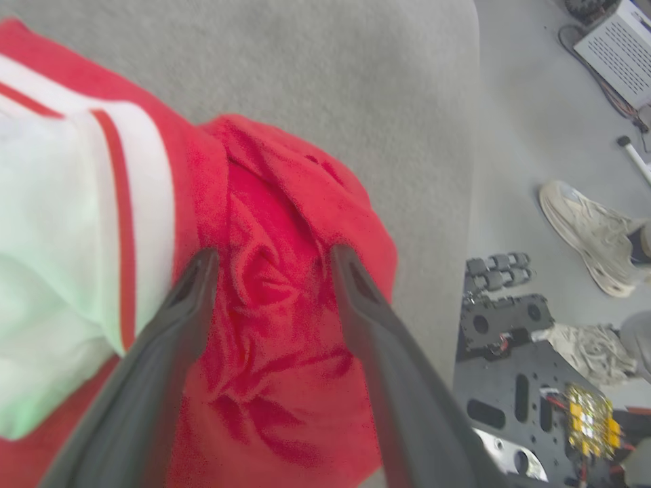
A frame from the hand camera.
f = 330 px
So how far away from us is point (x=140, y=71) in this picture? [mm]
about 136 mm
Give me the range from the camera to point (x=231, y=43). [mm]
about 163 mm
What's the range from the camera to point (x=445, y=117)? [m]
about 0.227 m
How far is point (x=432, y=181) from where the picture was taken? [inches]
about 8.0 in
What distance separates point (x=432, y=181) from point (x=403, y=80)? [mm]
about 72 mm
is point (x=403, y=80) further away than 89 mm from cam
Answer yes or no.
yes
